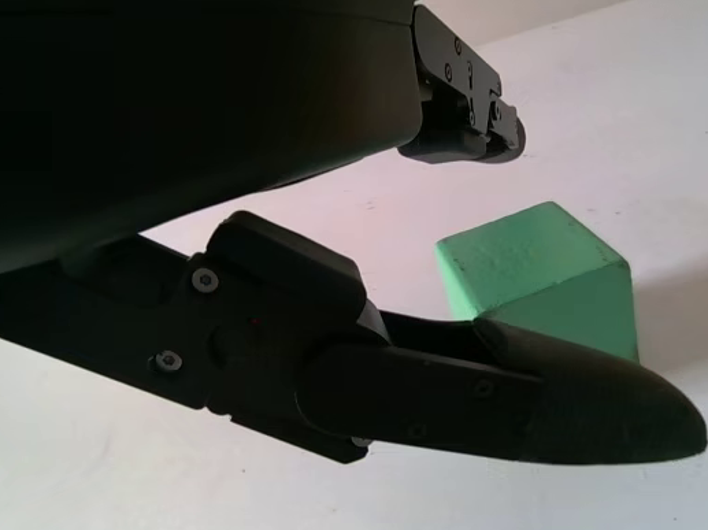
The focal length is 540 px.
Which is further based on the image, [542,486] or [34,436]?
[34,436]

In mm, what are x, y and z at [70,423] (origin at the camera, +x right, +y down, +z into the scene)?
(-140, 78, 271)

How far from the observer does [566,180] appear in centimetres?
29.0

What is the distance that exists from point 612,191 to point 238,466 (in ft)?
0.717

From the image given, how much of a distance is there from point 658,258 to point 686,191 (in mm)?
52

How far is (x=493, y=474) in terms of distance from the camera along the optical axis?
0.171 m

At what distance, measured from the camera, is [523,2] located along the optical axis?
50.4cm

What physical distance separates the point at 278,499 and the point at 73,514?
0.313 feet

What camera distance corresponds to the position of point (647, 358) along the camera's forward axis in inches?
7.14

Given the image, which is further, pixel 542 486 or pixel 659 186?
pixel 659 186

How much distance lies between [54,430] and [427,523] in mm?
201

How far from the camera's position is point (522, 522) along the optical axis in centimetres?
15.4

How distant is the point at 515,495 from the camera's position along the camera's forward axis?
0.531 feet

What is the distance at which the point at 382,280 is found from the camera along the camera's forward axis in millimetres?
278

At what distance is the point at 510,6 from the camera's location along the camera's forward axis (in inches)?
19.94

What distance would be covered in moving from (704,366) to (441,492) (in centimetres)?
9.5

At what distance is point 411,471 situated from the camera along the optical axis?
0.600ft

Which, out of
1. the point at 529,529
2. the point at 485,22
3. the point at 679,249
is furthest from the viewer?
the point at 485,22

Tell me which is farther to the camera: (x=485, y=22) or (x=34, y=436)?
(x=485, y=22)

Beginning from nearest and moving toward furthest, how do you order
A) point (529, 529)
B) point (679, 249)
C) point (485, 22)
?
point (529, 529)
point (679, 249)
point (485, 22)

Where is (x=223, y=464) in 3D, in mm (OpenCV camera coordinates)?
(-52, 80, 218)

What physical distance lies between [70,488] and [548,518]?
0.655ft

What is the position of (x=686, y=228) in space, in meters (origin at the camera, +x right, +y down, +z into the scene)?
(0.144, -0.016, 0.225)
